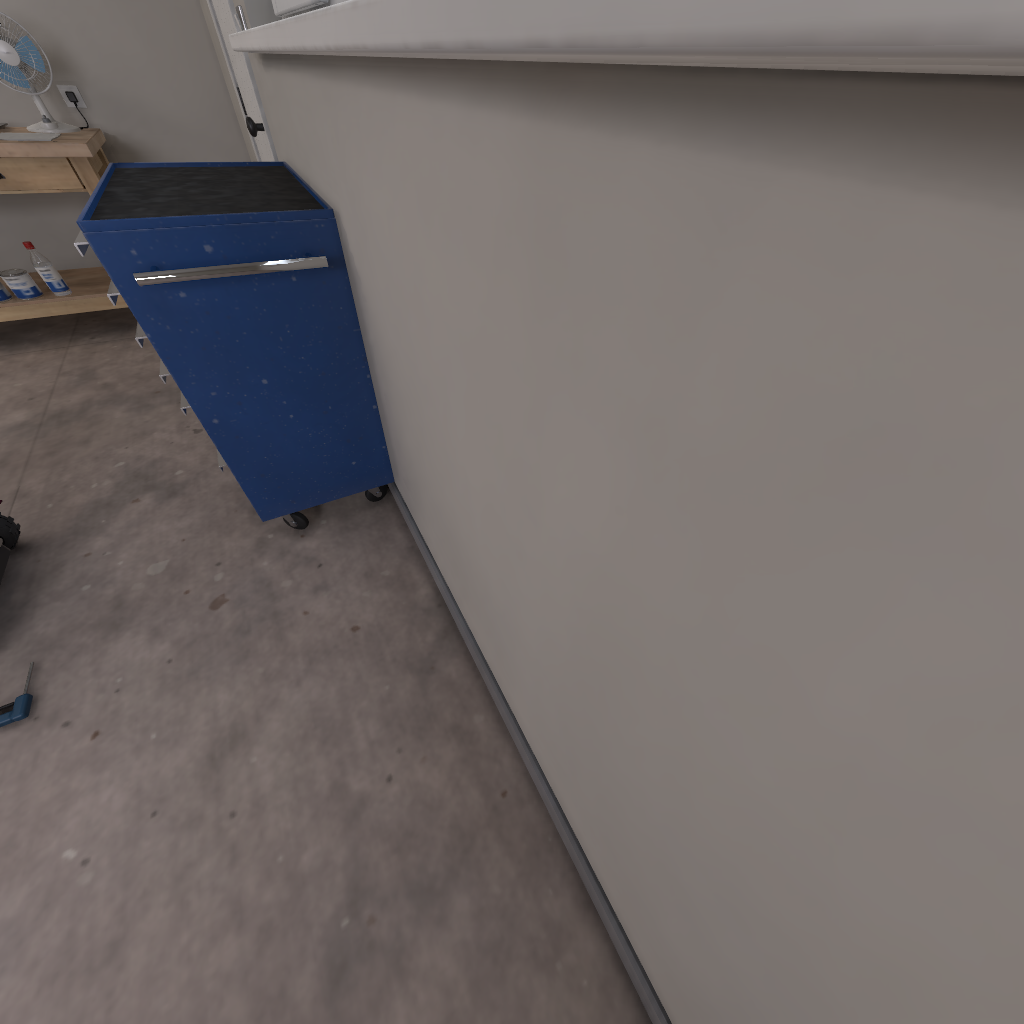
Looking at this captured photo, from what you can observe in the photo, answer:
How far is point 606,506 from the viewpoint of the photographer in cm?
35.1

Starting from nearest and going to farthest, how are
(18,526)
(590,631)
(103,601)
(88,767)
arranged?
1. (590,631)
2. (88,767)
3. (103,601)
4. (18,526)

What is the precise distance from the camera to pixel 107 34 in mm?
2033

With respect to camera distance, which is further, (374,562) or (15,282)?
(15,282)

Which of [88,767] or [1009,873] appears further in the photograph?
[88,767]

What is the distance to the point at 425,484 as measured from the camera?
1035 millimetres

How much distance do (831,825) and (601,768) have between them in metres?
0.381

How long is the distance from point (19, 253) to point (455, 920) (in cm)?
398.9

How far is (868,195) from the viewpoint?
0.144m

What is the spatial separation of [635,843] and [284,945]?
30.69 inches

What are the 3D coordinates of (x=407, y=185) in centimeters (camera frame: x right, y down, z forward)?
(-13.2, -41.3, 50.2)

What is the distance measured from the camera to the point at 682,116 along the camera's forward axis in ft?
0.623

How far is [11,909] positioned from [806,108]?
1.619 meters

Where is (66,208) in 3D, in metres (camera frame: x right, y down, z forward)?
(-2.616, -1.782, 2.334)

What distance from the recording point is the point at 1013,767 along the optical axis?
0.528ft

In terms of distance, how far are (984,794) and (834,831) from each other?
4.32 inches

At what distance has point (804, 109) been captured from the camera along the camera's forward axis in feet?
0.496

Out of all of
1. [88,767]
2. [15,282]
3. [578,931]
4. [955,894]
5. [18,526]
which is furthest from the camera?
[15,282]

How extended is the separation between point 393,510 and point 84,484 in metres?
1.246

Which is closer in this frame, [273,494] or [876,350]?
[876,350]

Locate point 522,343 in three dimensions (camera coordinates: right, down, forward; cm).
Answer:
(1.0, -16.3, 38.5)

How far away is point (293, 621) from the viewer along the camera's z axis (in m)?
1.253

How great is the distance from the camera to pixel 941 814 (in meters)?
0.191
